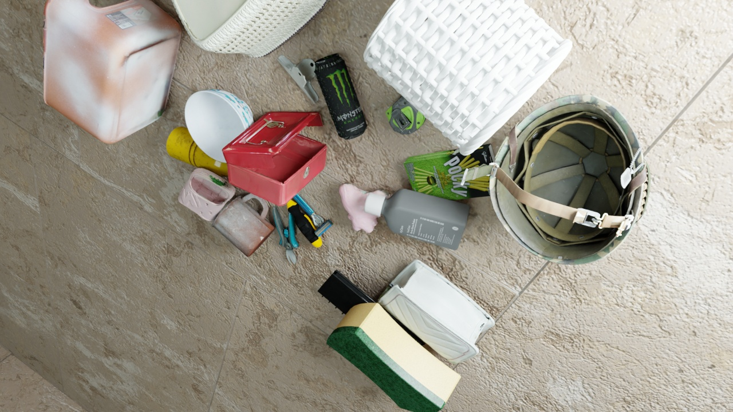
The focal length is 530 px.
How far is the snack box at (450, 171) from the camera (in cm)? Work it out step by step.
Opposite edges: (406, 173), (492, 159)
Physical size ≈ 14.5 cm
Apparent size = √((492 - 406)² + (173 - 159)²) = 87 px
Depth = focal length · physical size / apparent size = 530 · 14.5 / 87 = 88.3 cm
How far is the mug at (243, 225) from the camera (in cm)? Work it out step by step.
Opposite edges: (265, 200), (229, 241)
Physical size ≈ 11.7 cm
Apparent size = √((265 - 229)² + (241 - 200)²) = 55 px
Depth = focal length · physical size / apparent size = 530 · 11.7 / 55 = 112.7 cm
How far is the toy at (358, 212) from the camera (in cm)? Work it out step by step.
Opposite edges: (355, 186), (355, 230)
Physical size ≈ 8.4 cm
Apparent size = 230 - 186 = 44 px
Depth = focal length · physical size / apparent size = 530 · 8.4 / 44 = 101.2 cm
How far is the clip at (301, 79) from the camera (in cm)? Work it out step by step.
Opposite edges: (280, 55), (318, 101)
Physical size ≈ 10.2 cm
Apparent size = √((318 - 280)² + (101 - 55)²) = 60 px
Depth = focal length · physical size / apparent size = 530 · 10.2 / 60 = 90.1 cm
